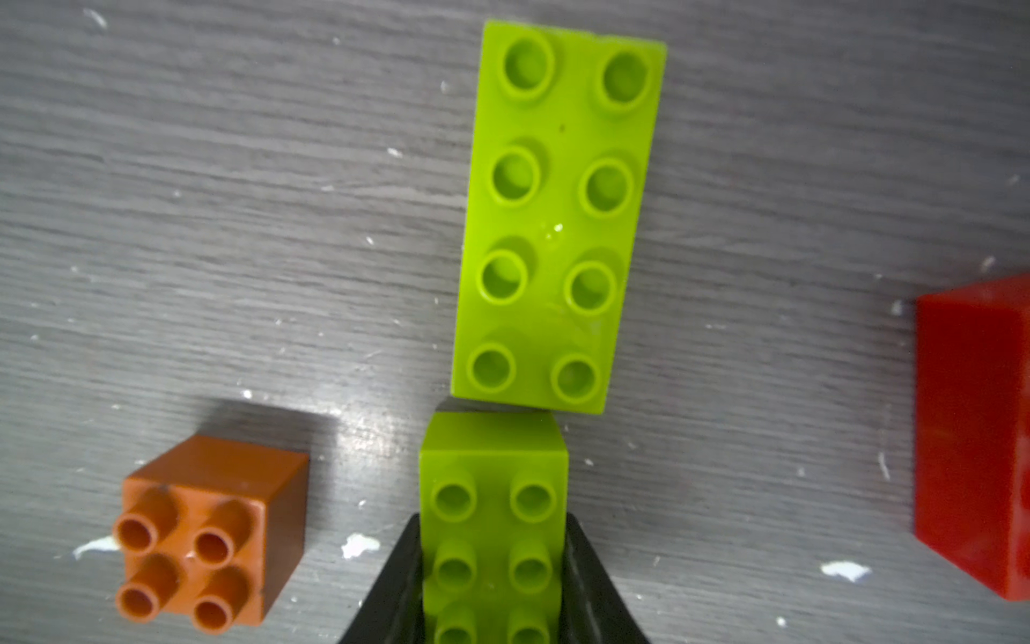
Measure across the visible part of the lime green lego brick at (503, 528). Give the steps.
Physical size: about 3.0 cm
Edge pixels: (420, 528), (564, 528)
Size in the image = 564 - 420 = 144 px
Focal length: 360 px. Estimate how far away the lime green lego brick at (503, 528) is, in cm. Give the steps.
Depth = focal length * physical size / size in the image = 360 * 3.0 / 144 = 7.5 cm
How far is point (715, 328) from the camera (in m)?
0.087
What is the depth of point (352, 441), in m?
0.096
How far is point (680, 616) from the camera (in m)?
0.103
